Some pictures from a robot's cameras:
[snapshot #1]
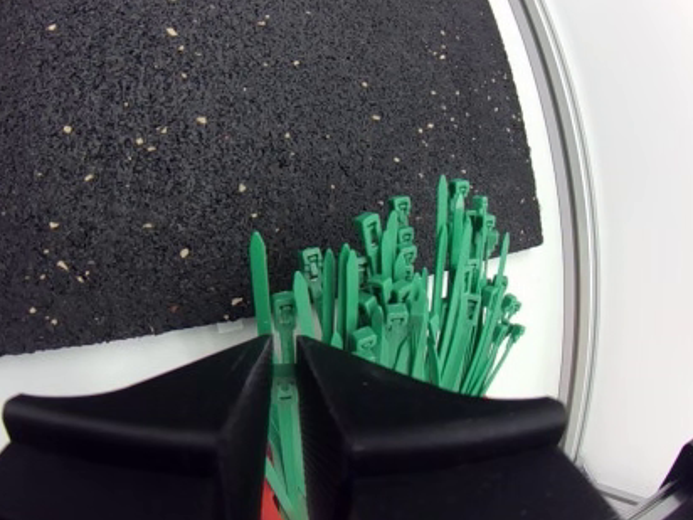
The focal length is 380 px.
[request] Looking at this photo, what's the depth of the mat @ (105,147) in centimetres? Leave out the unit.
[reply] 15.8
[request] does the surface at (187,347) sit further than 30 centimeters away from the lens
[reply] No.
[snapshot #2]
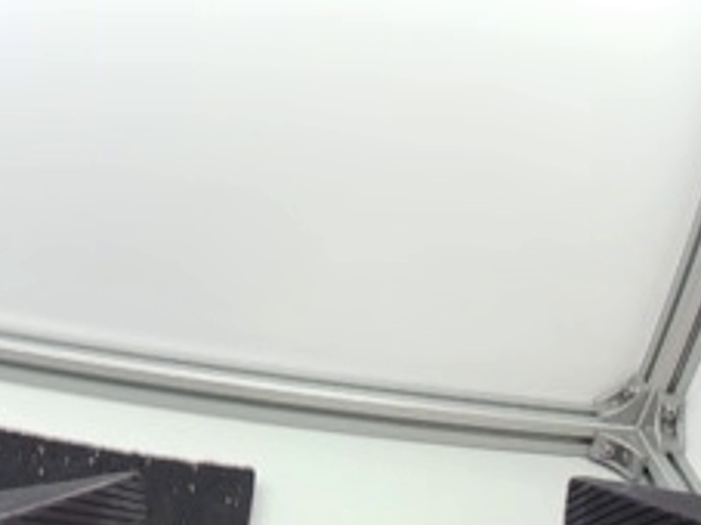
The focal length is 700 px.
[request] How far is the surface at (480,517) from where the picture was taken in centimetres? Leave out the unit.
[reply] 53.4
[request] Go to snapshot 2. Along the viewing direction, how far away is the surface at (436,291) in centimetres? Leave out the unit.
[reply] 61.5
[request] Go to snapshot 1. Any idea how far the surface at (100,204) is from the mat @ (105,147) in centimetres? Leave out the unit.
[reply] 3.0
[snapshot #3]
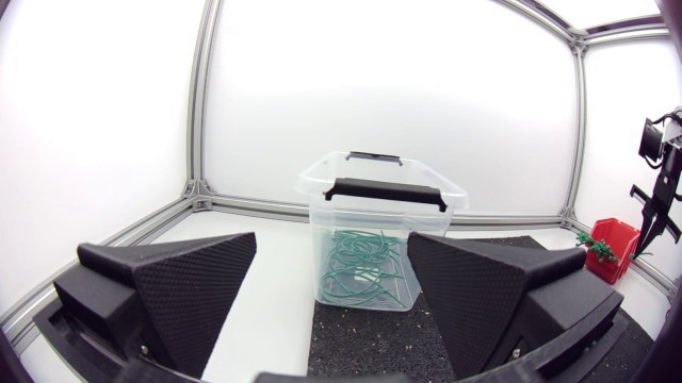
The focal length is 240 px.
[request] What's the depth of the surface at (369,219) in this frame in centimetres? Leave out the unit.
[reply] 25.1
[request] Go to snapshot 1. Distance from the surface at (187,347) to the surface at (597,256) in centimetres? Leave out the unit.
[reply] 45.2
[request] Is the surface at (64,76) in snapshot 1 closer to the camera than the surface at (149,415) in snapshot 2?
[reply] Yes.
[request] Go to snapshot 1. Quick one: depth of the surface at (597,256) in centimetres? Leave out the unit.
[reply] 39.9
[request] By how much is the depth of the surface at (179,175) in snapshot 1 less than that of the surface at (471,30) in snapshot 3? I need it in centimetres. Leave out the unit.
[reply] 35.5
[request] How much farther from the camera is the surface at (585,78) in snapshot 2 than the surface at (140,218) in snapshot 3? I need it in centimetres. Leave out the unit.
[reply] 15.0
